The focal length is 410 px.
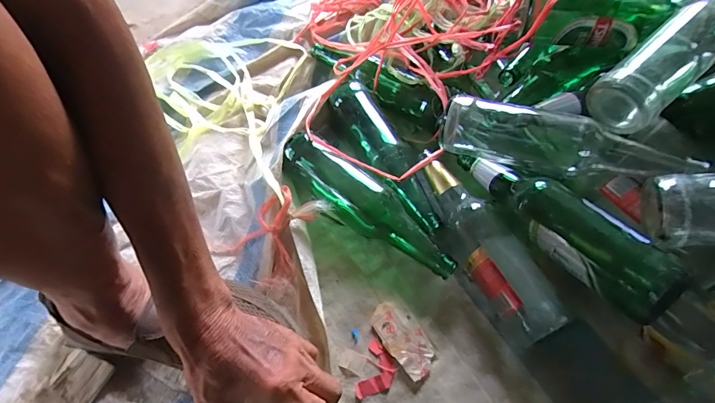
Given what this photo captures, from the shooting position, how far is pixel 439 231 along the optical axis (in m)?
0.488

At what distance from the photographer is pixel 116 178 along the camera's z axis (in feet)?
0.932

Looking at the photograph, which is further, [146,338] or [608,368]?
[608,368]

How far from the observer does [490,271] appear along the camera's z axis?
42.9 centimetres

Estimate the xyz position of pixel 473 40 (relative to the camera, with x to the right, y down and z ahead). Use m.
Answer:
(0.164, -0.227, 0.571)

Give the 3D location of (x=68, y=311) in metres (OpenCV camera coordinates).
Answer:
(-0.258, 0.098, 0.362)

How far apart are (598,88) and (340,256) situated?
0.347m

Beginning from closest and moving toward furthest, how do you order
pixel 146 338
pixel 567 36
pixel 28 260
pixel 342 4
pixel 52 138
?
pixel 52 138
pixel 28 260
pixel 146 338
pixel 567 36
pixel 342 4

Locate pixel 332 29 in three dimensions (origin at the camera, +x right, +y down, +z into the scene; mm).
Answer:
(-47, -318, 750)

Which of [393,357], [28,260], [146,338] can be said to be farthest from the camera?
[393,357]

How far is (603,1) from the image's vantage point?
0.532m

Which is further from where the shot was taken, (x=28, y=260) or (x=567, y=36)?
(x=567, y=36)

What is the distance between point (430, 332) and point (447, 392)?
0.062m

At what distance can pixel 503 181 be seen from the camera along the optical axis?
478 millimetres

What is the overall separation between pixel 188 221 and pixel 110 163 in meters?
0.068

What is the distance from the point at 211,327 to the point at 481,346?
0.285 m

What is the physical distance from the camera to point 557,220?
18.01 inches

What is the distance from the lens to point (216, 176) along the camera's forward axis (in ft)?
1.903

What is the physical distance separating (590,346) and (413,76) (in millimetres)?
422

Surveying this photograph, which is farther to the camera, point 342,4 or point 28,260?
point 342,4

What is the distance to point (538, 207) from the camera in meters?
0.457

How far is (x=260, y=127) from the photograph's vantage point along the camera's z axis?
62.2 cm

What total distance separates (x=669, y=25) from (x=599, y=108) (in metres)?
0.123
